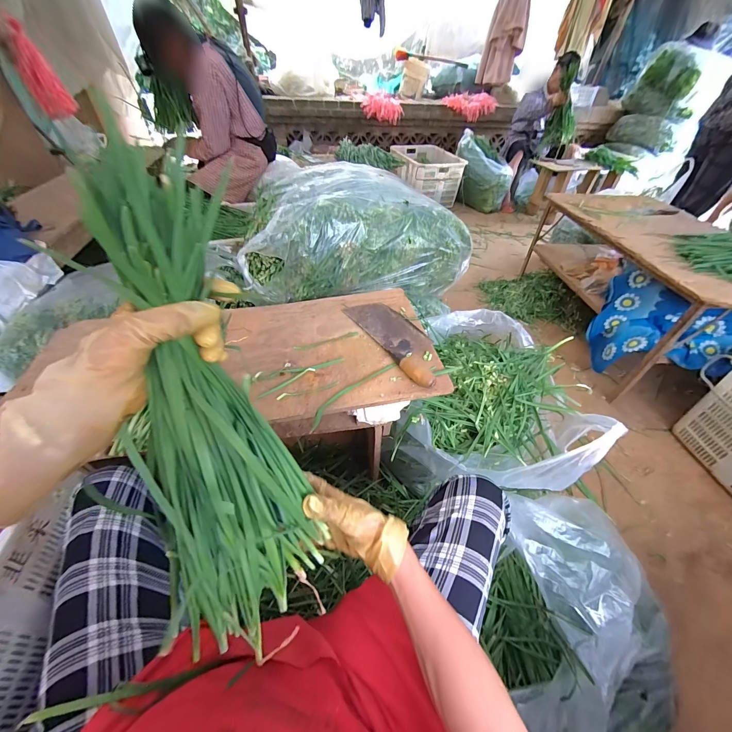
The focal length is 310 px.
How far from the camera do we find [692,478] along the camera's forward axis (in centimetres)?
98.4

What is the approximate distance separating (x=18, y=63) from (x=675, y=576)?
3.18 metres

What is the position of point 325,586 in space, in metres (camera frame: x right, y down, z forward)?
(-0.075, 0.402, 0.564)

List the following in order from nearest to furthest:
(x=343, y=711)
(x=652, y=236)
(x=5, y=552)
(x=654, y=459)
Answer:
1. (x=343, y=711)
2. (x=5, y=552)
3. (x=654, y=459)
4. (x=652, y=236)

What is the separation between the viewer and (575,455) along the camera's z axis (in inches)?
20.00

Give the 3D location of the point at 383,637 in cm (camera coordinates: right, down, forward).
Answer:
(2.1, 32.2, 36.7)

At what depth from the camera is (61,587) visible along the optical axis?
1.212 feet

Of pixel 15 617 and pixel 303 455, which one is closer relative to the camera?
pixel 15 617

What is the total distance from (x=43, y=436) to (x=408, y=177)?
9.260 feet

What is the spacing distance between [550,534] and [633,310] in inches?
37.95

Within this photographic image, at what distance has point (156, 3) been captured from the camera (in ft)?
4.17

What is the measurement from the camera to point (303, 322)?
28.08 inches

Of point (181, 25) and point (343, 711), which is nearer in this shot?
point (343, 711)

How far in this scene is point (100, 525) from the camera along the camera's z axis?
41.6cm

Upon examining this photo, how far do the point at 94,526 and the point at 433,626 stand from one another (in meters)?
0.45

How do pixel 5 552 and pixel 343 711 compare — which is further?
pixel 5 552

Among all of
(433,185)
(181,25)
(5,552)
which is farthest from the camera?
(433,185)

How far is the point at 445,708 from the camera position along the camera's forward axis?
26.9 cm

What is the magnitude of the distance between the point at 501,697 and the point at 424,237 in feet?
2.86

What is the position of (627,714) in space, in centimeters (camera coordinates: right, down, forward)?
(48.9, 65.3, 57.8)

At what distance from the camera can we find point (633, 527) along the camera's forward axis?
35.07 inches

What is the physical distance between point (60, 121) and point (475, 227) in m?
2.70

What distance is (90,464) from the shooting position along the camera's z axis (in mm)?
545
